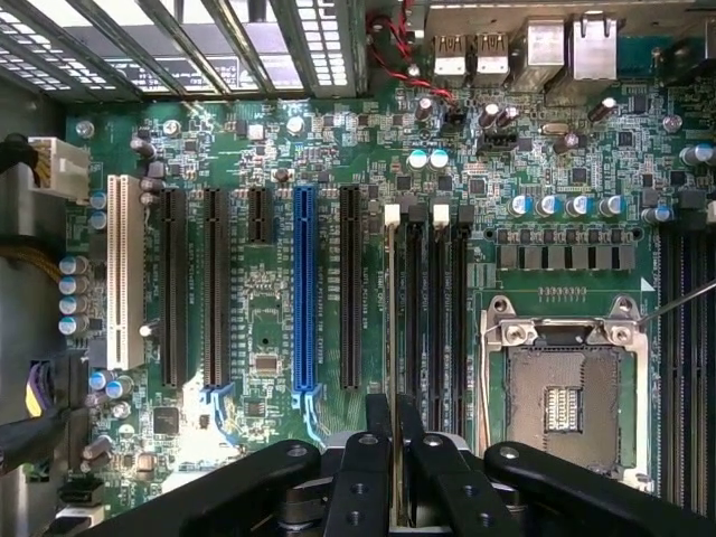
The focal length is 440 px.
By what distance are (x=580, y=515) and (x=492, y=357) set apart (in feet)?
0.383

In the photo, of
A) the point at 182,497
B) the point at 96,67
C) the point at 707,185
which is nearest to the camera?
the point at 182,497

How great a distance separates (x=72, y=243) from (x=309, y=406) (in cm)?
13.6

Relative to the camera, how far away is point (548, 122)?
0.199 meters

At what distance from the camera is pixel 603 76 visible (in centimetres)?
16.9

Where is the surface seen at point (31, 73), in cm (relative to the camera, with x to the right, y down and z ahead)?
(-13.3, -8.2, 17.8)

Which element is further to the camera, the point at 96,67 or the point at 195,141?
the point at 195,141

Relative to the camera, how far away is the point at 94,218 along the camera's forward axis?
199 millimetres

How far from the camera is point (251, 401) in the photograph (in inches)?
8.05

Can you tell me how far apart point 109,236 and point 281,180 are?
79 mm

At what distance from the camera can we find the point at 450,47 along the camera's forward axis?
0.605 feet

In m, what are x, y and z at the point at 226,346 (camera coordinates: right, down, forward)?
(-0.060, 0.033, 0.202)

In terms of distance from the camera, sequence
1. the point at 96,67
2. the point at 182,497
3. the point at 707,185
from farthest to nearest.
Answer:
the point at 707,185, the point at 96,67, the point at 182,497

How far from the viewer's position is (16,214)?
0.628 ft

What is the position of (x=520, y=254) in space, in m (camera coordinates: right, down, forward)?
(0.073, -0.009, 0.197)

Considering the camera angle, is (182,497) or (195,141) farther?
(195,141)

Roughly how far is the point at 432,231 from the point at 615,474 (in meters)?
0.137

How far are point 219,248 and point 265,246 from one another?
21 millimetres

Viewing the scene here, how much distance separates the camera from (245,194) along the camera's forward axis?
0.672ft

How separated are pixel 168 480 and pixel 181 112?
173mm

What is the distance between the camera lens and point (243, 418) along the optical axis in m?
0.205

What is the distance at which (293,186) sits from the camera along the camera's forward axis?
0.667ft
